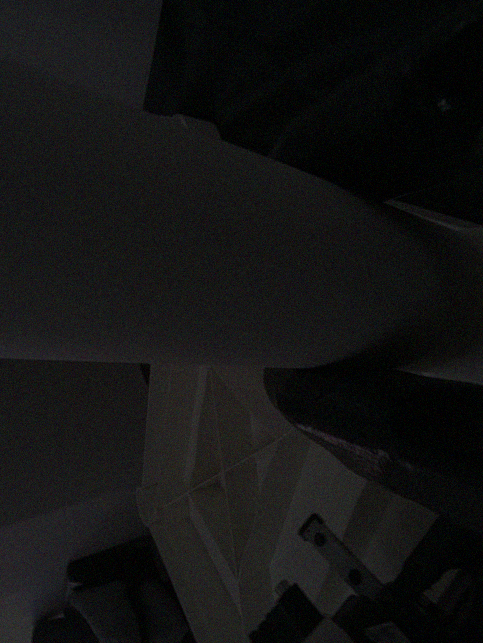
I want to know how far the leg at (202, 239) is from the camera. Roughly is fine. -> Looking through the camera, the leg at (202, 239) is about 54 millimeters away.
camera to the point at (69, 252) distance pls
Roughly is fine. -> From the lens, the point at (69, 252) is about 50 millimeters away.
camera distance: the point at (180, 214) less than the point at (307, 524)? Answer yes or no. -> yes
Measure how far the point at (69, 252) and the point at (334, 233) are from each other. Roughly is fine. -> Measured in 3D, the distance from the point at (69, 252) to the point at (334, 233) is 37 millimeters.
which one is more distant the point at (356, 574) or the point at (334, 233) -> Comparing the point at (334, 233) and the point at (356, 574), the more distant object is the point at (356, 574).
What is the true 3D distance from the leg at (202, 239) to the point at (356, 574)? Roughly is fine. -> The Euclidean distance from the leg at (202, 239) to the point at (356, 574) measures 169 millimeters.
